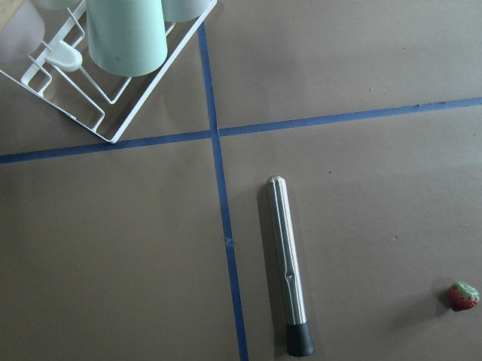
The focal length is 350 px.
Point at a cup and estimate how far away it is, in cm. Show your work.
Pixel: (126, 30)
Opposite edges: (88, 38), (165, 38)
Apparent span = 165 - 88 = 77 px
Real span ≈ 6.9 cm
Distance from the camera = focal length * real span / apparent span = 350 * 6.9 / 77 = 31.4 cm
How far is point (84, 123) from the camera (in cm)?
42.2
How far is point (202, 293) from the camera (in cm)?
41.5
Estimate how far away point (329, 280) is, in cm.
42.5
